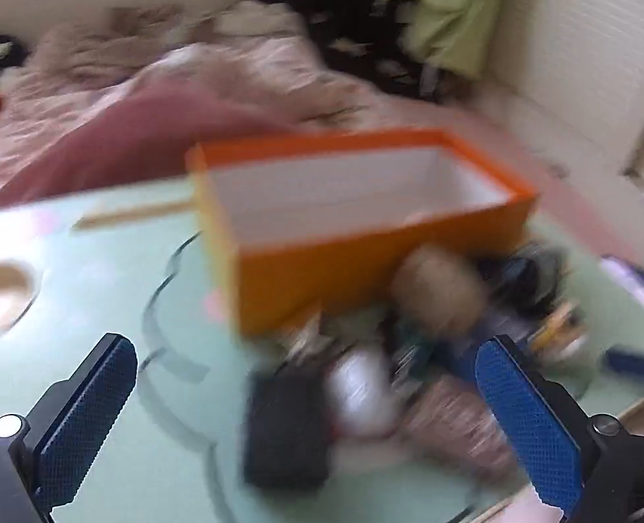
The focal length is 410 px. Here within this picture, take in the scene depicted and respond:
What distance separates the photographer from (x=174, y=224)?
0.304 m

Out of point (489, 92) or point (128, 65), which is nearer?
point (128, 65)

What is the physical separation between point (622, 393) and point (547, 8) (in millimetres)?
952

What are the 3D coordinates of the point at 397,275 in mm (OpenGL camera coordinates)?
(43, -8, -228)

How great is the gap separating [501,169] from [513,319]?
14.0cm

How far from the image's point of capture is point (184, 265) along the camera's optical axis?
0.887 ft

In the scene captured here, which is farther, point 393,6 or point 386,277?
point 393,6

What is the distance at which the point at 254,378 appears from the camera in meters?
0.181

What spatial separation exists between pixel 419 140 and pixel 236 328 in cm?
23.6

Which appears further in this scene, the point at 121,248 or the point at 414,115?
the point at 414,115

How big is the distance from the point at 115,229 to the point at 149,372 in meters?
0.140

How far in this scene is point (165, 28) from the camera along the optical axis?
3.250 feet

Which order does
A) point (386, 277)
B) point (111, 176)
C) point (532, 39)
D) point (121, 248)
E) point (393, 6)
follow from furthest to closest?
point (393, 6)
point (532, 39)
point (111, 176)
point (121, 248)
point (386, 277)

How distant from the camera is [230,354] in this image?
0.221 m

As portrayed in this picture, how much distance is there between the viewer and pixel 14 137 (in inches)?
24.11

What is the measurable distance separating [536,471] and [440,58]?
1.038 meters

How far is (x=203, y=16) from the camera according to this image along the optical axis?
1045 mm

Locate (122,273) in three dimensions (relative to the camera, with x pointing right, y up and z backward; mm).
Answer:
(-137, -10, -257)

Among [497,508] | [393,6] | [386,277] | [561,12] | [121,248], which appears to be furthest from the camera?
[393,6]

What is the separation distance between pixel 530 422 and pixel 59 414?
9.8 cm

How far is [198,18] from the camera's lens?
1.041 m

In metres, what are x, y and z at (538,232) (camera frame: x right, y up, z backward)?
(0.211, 0.024, -0.357)

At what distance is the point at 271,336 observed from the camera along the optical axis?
0.234 metres
